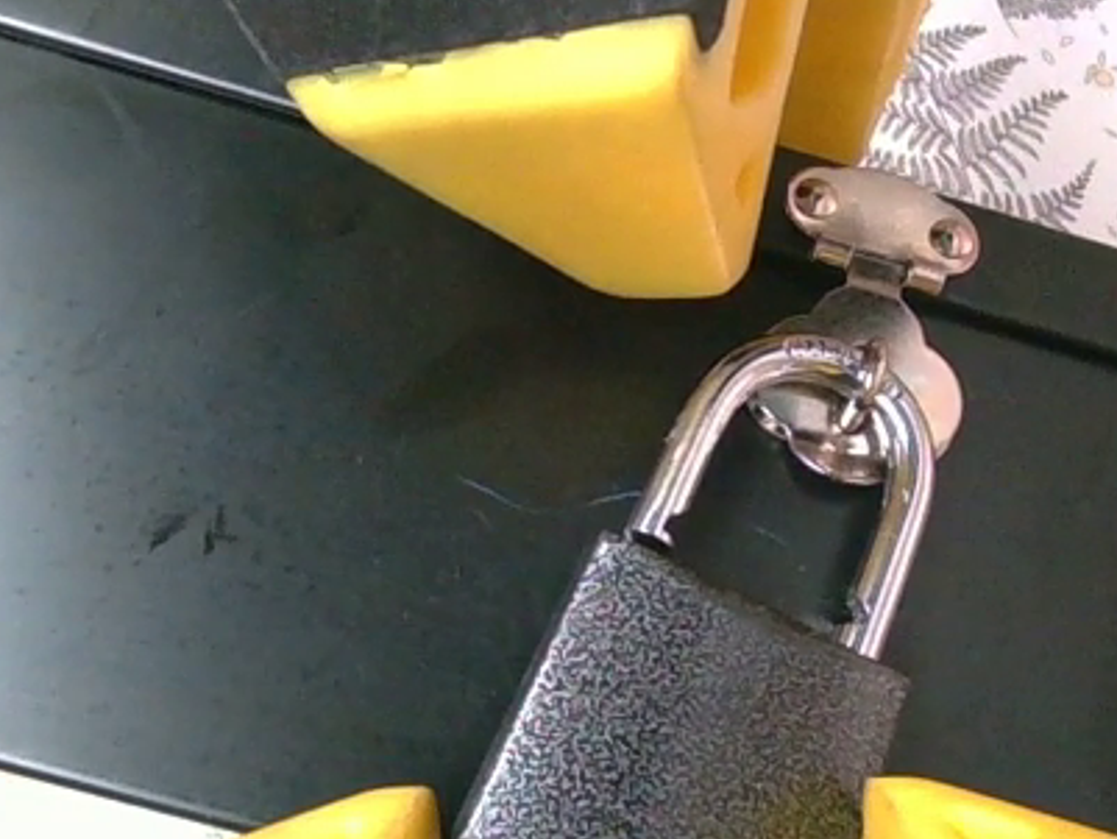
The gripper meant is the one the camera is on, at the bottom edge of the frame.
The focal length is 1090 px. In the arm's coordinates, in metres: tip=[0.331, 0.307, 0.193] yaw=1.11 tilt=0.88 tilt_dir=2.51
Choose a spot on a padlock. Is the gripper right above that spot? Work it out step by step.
Padlock: at (689, 748)
Spot straight below the gripper: (651, 834)
Error right in the image ≈ 0.002 m
Error up in the image ≈ 0.007 m
Image right, in the arm's axes = (cos(yaw), sin(yaw)) = (cos(1.11), sin(1.11)) = (0.445, 0.896)
Image up, in the arm's axes = (-sin(yaw), cos(yaw)) = (-0.896, 0.445)
Move = error right · image right + error up · image up = 0.002 · (0.445, 0.896) + 0.007 · (-0.896, 0.445) = (-0.005, 0.005) m
Goal = tip + move = (0.331, 0.307) + (-0.005, 0.005) = (0.326, 0.312) m
Distance to move = √((-0.005)² + 0.005²) = 0.007 m
Lined up (within 0.02 m)? 0.007 < 0.02, so yes
